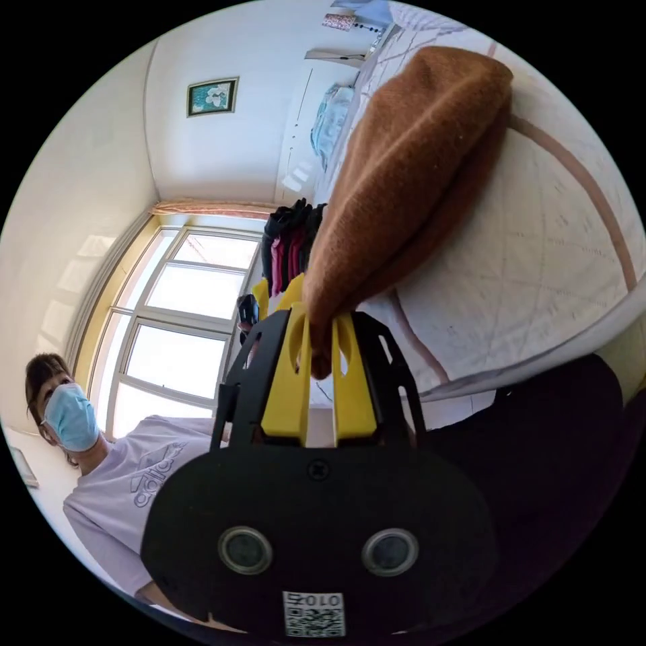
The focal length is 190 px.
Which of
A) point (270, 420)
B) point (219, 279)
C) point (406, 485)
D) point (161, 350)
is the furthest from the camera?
point (219, 279)

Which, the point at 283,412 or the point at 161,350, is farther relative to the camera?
the point at 161,350

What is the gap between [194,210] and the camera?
1.62 meters

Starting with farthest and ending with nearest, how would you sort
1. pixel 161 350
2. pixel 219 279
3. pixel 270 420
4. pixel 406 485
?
pixel 219 279, pixel 161 350, pixel 270 420, pixel 406 485

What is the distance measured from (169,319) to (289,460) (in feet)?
6.45

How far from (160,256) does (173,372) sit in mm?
1531

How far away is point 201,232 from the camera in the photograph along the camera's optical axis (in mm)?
1911

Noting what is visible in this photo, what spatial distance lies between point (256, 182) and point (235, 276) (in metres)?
1.10

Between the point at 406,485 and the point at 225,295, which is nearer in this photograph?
the point at 406,485

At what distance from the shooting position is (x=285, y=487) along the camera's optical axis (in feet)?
0.13

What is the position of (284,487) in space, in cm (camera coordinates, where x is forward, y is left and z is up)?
(4.1, 1.1, -4.4)

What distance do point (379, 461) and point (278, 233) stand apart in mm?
539

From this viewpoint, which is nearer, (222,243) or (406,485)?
(406,485)

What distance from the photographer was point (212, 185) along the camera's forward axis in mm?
1570

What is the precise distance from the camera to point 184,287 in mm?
1595

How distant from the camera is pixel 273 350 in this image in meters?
0.09

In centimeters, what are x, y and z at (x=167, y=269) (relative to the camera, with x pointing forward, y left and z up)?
(161.5, 174.3, 67.6)

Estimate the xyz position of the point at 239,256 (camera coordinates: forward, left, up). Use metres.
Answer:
(1.928, 0.951, 0.833)

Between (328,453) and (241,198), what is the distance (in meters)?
2.56

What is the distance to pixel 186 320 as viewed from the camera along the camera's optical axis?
1.45 m

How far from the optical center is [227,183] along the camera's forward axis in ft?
5.21

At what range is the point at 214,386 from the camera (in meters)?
1.39

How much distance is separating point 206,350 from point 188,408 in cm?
53.6
